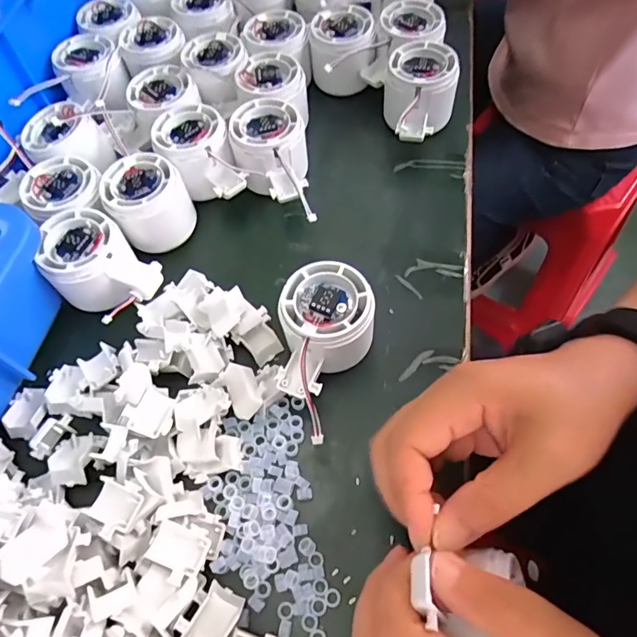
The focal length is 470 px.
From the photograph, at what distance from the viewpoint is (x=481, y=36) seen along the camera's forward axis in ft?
2.50

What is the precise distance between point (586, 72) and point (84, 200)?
648 mm

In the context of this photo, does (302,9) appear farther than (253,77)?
Yes

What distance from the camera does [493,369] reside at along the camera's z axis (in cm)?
21.6

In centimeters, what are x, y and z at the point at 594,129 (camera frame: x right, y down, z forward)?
(37.2, -25.2, 65.6)

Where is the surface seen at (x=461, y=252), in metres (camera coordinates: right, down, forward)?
(0.107, -0.049, 0.359)

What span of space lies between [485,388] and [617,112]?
2.110 ft

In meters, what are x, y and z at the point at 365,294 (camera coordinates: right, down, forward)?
(0.029, -0.014, 0.289)

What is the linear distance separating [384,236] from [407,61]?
0.490ft

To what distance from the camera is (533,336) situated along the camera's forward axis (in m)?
0.29

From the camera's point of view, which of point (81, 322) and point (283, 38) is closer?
point (81, 322)

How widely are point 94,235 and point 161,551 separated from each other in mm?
214

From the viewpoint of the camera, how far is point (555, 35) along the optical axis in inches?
24.31

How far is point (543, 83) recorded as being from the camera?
0.68 metres

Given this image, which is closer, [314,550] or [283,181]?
[314,550]

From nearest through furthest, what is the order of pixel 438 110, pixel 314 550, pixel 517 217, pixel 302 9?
pixel 314 550 → pixel 438 110 → pixel 302 9 → pixel 517 217

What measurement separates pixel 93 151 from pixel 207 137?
95 millimetres

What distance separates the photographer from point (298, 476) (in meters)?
0.28

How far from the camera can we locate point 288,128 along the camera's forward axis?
372 millimetres

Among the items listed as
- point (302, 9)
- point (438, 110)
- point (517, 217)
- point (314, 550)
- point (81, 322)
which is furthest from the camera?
point (517, 217)

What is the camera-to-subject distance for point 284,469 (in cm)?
28.4

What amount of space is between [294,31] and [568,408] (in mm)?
393

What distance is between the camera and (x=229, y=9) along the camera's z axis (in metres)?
0.47
